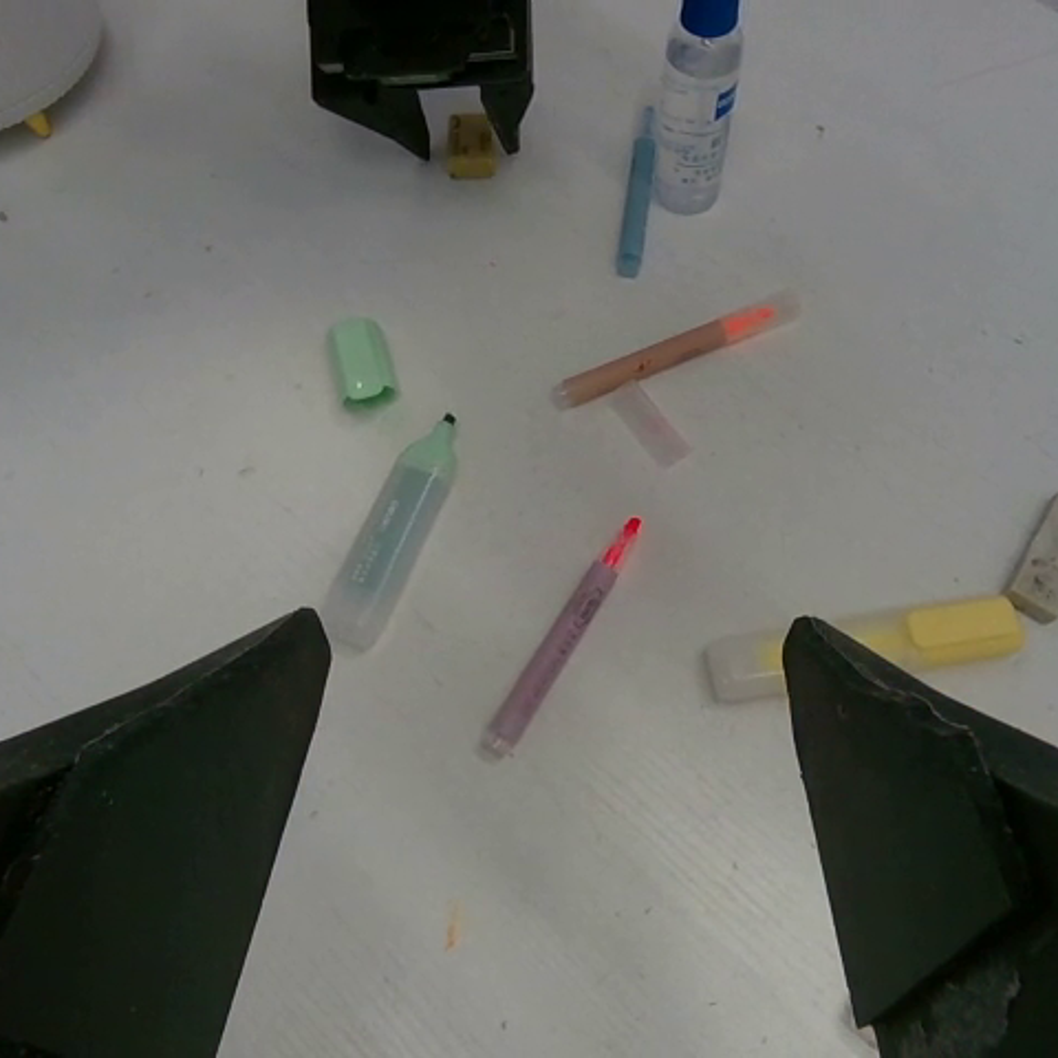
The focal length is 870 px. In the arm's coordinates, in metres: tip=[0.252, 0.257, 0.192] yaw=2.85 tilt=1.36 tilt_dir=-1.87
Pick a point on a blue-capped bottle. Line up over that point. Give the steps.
Blue-capped bottle: at (704, 45)
Going straight down, the gripper lands at: (571, 811)
Offset right in the picture: about 0.051 m
Offset up in the picture: about 0.277 m
Picture right, in the arm's axes = (cos(yaw), sin(yaw)) = (cos(2.85), sin(2.85)) = (-0.958, 0.287)
Picture up, in the arm's axes = (-sin(yaw), cos(yaw)) = (-0.287, -0.958)
Move = offset right * picture right + offset up * picture up = 0.051 * (-0.958, 0.287) + 0.277 * (-0.287, -0.958) = (-0.128, -0.251) m
New position = tip + move = (0.252, 0.257) + (-0.128, -0.251) = (0.124, 0.006) m
Length of the move = sqrt((-0.128)^2 + (-0.251)^2) = 0.282 m
Lined up to begin with (within 0.02 m)? 0.282 >= 0.02, so no
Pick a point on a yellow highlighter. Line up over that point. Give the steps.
Yellow highlighter: at (968, 629)
Going straight down, the gripper lands at: (571, 811)
Offset right in the picture: about 0.146 m
Offset up in the picture: about 0.062 m
Picture right, in the arm's axes = (cos(yaw), sin(yaw)) = (cos(2.85), sin(2.85)) = (-0.958, 0.287)
Picture up, in the arm's axes = (-sin(yaw), cos(yaw)) = (-0.287, -0.958)
Move = offset right * picture right + offset up * picture up = 0.146 * (-0.958, 0.287) + 0.062 * (-0.287, -0.958) = (-0.158, -0.017) m
New position = tip + move = (0.252, 0.257) + (-0.158, -0.017) = (0.094, 0.240) m
Length of the move = sqrt((-0.158)^2 + (-0.017)^2) = 0.159 m
Lined up to begin with (within 0.02 m)? 0.159 >= 0.02, so no
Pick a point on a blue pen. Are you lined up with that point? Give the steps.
Blue pen: at (644, 148)
Going straight down, the gripper lands at: (571, 811)
Offset right in the picture: about 0.033 m
Offset up in the picture: about 0.315 m
Picture right, in the arm's axes = (cos(yaw), sin(yaw)) = (cos(2.85), sin(2.85)) = (-0.958, 0.287)
Picture up, in the arm's axes = (-sin(yaw), cos(yaw)) = (-0.287, -0.958)
Move = offset right * picture right + offset up * picture up = 0.033 * (-0.958, 0.287) + 0.315 * (-0.287, -0.958) = (-0.122, -0.292) m
New position = tip + move = (0.252, 0.257) + (-0.122, -0.292) = (0.130, -0.035) m
Length of the move = sqrt((-0.122)^2 + (-0.292)^2) = 0.316 m
Lined up (within 0.02 m)? 0.316 >= 0.02, so no
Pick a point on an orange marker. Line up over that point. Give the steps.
Orange marker: at (776, 309)
Going straight down, the gripper lands at: (571, 811)
Offset right in the picture: about 0.091 m
Offset up in the picture: about 0.216 m
Picture right, in the arm's axes = (cos(yaw), sin(yaw)) = (cos(2.85), sin(2.85)) = (-0.958, 0.287)
Picture up, in the arm's axes = (-sin(yaw), cos(yaw)) = (-0.287, -0.958)
Move = offset right * picture right + offset up * picture up = 0.091 * (-0.958, 0.287) + 0.216 * (-0.287, -0.958) = (-0.149, -0.181) m
New position = tip + move = (0.252, 0.257) + (-0.149, -0.181) = (0.103, 0.076) m
Length of the move = sqrt((-0.149)^2 + (-0.181)^2) = 0.234 m
Lined up to begin with (within 0.02 m)? 0.234 >= 0.02, so no
